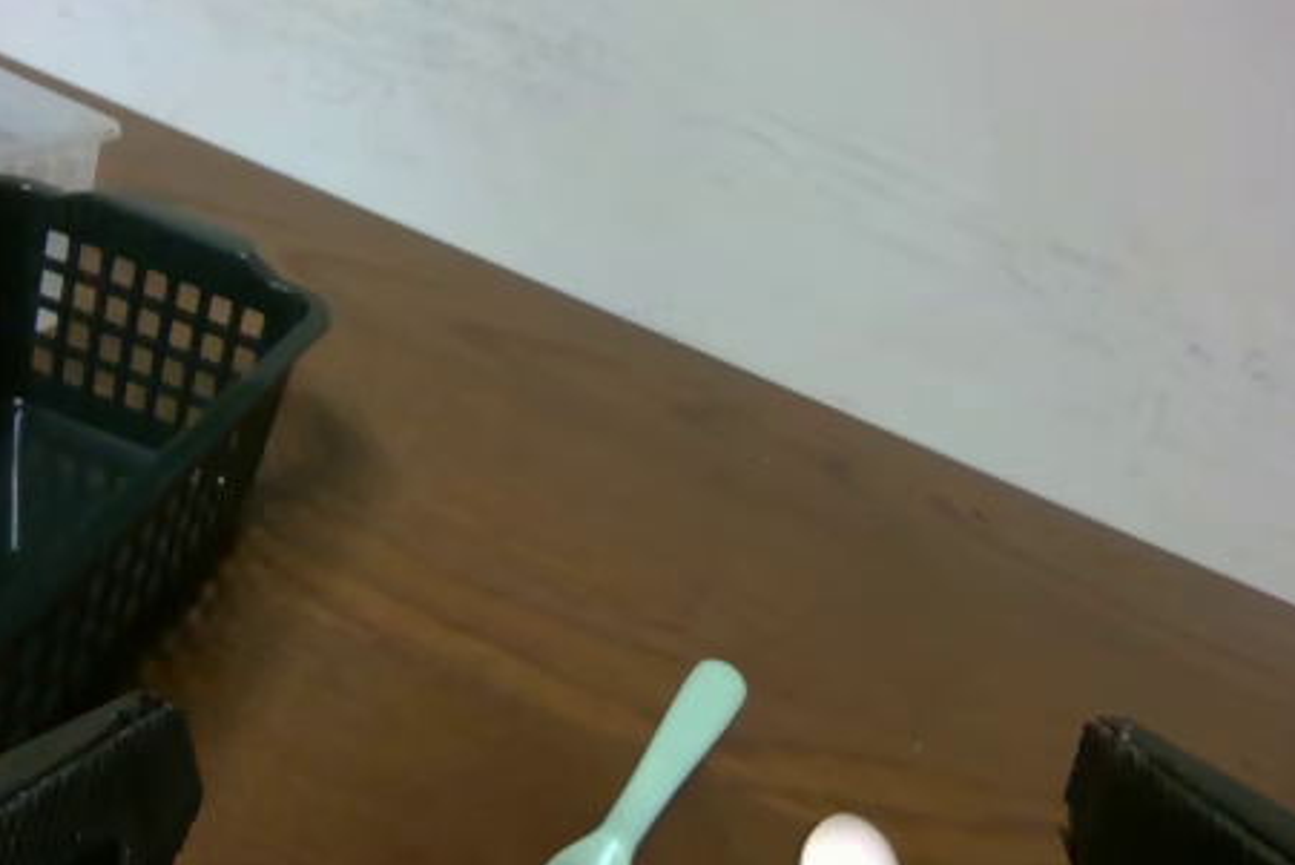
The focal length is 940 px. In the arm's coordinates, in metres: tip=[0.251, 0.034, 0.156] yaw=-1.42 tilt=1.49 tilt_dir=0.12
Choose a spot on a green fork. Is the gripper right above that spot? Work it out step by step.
Green fork: pixel (630, 837)
Where the gripper would land: below the image
Gap right in the image ≈ 0.054 m
Gap up in the image ≈ 0.128 m
Image right, in the arm's axes = (cos(yaw), sin(yaw)) = (cos(-1.42), sin(-1.42)) = (0.150, -0.989)
Image up, in the arm's axes = (-sin(yaw), cos(yaw)) = (0.989, 0.150)
Move = gap right × image right + gap up × image up = 0.054 × (0.150, -0.989) + 0.128 × (0.989, 0.150) = (0.135, -0.034) m
Goal = tip + move = (0.251, 0.034) + (0.135, -0.034) = (0.386, 0.000) m
Distance to move = √(0.135² + (-0.034)²) = 0.139 m
Lined up (within 0.02 m)? 0.139 ≥ 0.02, so no
